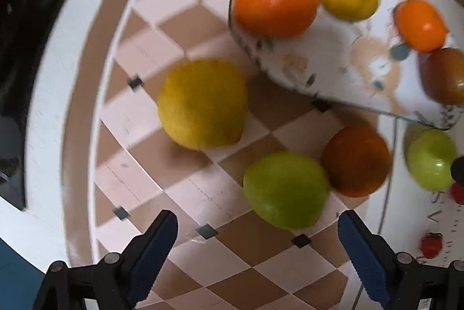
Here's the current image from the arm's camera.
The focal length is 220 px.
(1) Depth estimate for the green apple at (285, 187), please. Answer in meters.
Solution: The green apple at (285, 187) sits about 0.131 meters away.
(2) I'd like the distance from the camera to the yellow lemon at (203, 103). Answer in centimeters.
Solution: The depth is 11.7 centimeters.
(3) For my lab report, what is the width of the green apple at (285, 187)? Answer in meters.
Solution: Somewhere near 0.056 meters.
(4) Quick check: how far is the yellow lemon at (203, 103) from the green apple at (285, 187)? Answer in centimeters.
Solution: Just about 6.8 centimeters.
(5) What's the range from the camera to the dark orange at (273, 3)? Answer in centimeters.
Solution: Estimated at 12.0 centimeters.
